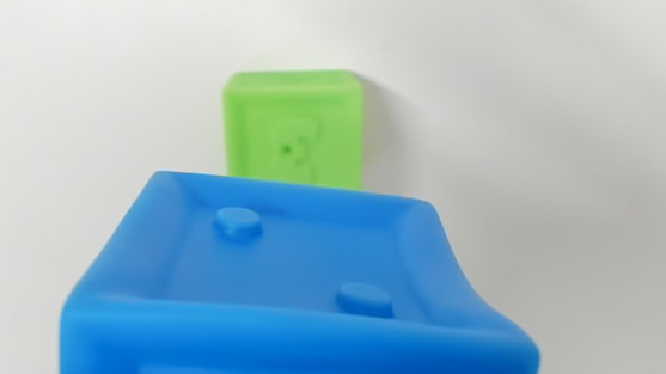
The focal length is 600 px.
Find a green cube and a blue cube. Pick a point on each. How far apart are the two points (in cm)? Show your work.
Green cube: pixel (292, 123), depth ≈ 23.6 cm
Blue cube: pixel (255, 322), depth ≈ 6.9 cm
Difference across the image ≈ 3.8 cm
Depth difference = 23.6 − 6.9 = 16.7 cm
Straight-line distance = √(difference across the image² + depth difference²) = √(3.8² + 16.7²) = 17.1 cm
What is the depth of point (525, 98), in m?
0.28
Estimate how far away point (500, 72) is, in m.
0.28
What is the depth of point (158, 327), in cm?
6.9
